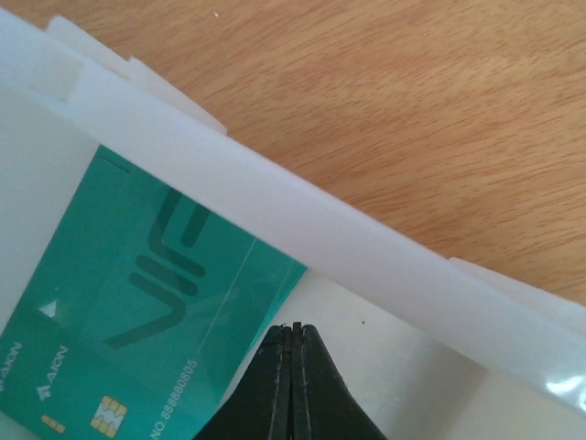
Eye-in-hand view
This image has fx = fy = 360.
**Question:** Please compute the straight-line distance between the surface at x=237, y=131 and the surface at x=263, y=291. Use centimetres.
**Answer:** approximately 6.0 cm

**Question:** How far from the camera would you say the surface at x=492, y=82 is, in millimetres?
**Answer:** approximately 119 mm

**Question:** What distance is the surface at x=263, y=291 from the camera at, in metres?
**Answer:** approximately 0.102 m

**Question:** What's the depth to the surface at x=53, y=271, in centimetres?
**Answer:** approximately 10.8 cm

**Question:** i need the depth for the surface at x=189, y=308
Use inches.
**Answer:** approximately 4.1 in

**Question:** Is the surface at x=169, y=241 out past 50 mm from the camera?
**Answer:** yes

